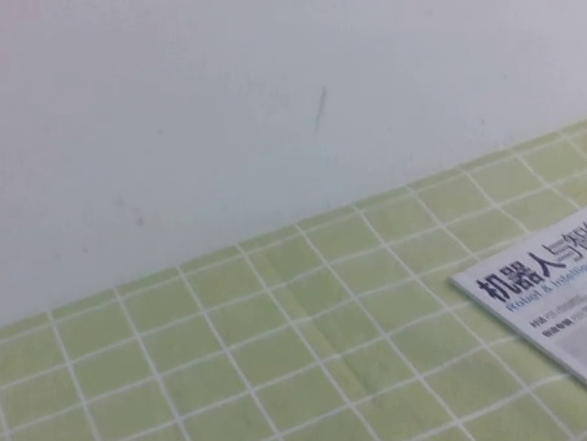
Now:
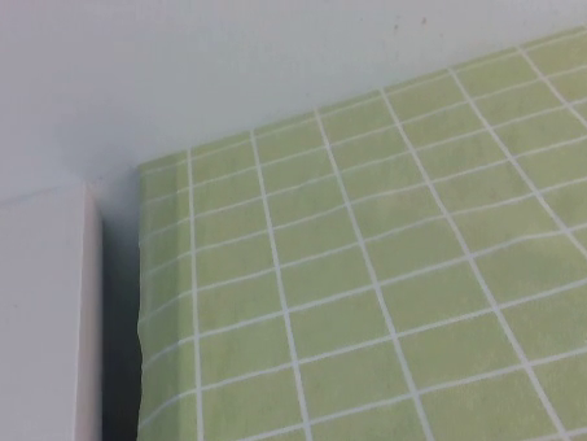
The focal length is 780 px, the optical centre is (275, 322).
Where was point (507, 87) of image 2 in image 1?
[172, 321]
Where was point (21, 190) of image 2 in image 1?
out of view
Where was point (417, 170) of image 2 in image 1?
[90, 431]
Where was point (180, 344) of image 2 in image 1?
out of view
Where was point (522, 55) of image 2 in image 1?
[185, 279]
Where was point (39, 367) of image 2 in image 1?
out of view
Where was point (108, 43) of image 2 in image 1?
out of view
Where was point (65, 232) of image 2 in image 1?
out of view
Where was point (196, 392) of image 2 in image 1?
out of view
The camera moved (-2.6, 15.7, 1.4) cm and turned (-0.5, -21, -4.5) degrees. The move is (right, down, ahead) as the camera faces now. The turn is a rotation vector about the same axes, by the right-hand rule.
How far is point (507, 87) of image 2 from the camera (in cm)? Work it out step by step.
Same point in image 1: (172, 321)
Lens distortion: small
Corrected for the turn = (172, 321) rotated by (0.5, 21, 4.5) degrees = (462, 317)
Shift in y = 317 - 87 = 230 px
Pixels from centre = 317 - 322 = -5 px
Depth = (focal length * move down - pixels from centre * move ahead) / shift = (780 * 15.7 - (-5) * 1.4) / 230 = (12246 - (-7)) / 230 = 12253 / 230 = 53.3 cm
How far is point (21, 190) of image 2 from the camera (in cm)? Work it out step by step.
Same point in image 1: out of view, so can't triangulate
Depth by eye ~ 60.1 cm
